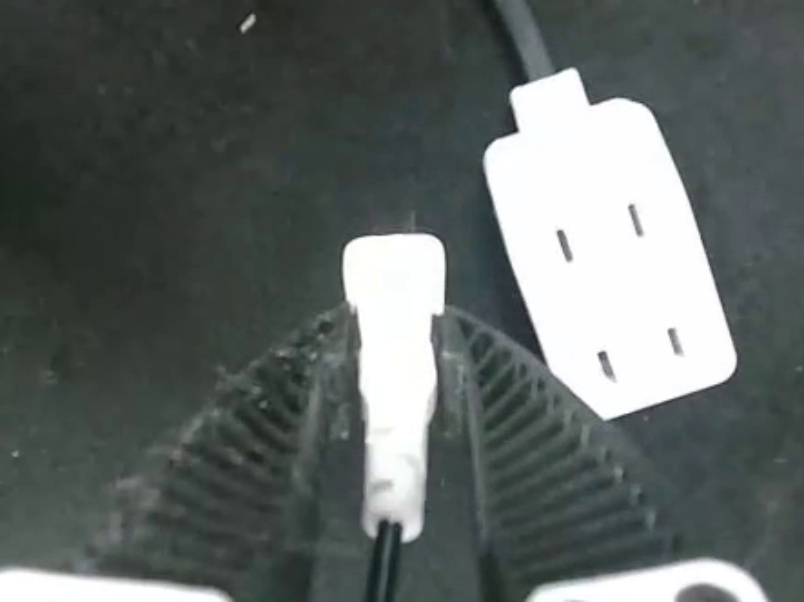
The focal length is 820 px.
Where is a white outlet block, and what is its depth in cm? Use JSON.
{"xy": [608, 249], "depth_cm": 13.2}
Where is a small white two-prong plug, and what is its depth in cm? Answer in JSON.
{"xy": [391, 280], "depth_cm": 12.8}
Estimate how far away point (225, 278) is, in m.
0.150
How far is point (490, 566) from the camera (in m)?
0.086
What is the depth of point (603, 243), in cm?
13.2
